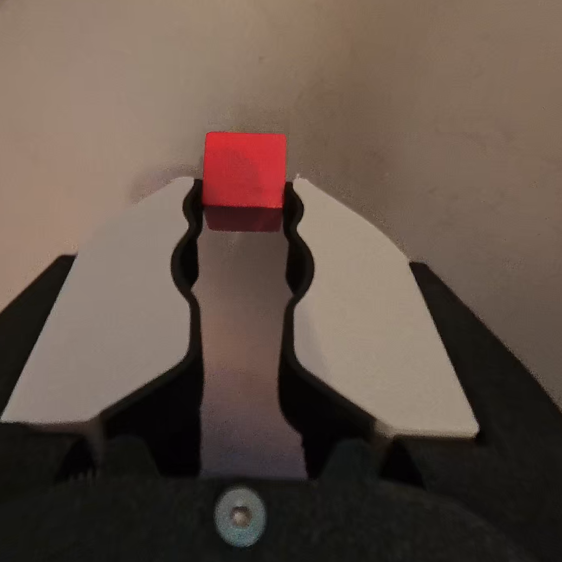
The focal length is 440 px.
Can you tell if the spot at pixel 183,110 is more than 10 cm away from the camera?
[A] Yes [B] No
[A]
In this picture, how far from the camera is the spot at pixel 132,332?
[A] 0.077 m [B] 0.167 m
[A]
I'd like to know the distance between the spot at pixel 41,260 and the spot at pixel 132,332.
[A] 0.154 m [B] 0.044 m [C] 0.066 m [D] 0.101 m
[A]
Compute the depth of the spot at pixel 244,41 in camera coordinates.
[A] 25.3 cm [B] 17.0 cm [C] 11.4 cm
[B]
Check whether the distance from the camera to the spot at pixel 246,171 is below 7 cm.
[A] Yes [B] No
[B]
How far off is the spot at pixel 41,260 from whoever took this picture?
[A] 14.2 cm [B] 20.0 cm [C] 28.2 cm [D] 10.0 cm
[B]
